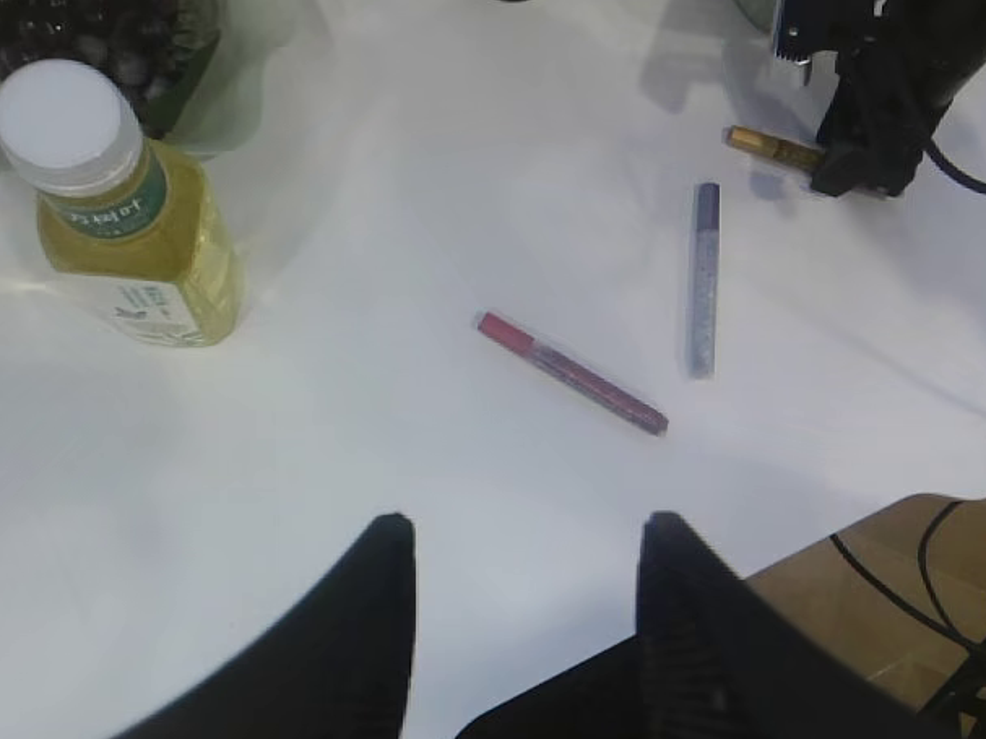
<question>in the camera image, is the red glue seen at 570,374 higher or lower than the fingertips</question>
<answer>The red glue seen at 570,374 is higher in the camera image.</answer>
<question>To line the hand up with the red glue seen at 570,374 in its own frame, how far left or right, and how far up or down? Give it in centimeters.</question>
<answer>Go 2.9 cm right and 10.8 cm down.</answer>
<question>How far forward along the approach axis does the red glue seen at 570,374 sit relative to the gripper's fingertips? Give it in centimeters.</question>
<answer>The red glue seen at 570,374: 34.2 cm.</answer>
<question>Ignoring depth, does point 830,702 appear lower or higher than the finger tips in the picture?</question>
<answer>Point 830,702 is lower in the picture.</answer>
